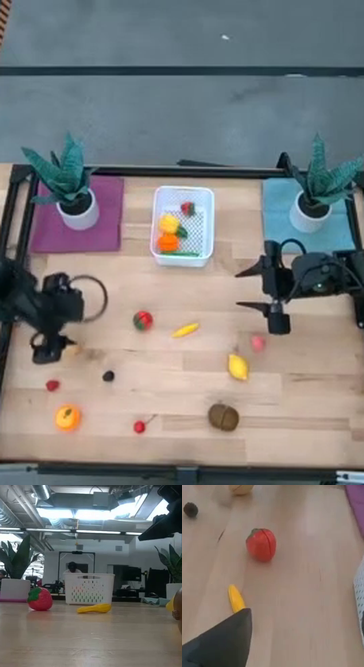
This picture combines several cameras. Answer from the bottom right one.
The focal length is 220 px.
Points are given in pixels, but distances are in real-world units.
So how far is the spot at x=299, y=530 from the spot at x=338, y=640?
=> 219 mm
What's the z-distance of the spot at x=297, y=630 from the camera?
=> 281 mm
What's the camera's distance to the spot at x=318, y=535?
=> 411 mm
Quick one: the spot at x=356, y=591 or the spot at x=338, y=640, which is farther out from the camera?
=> the spot at x=356, y=591
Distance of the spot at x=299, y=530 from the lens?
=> 414 mm
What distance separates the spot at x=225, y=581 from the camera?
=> 318 mm
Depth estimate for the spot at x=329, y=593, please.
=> 327 mm
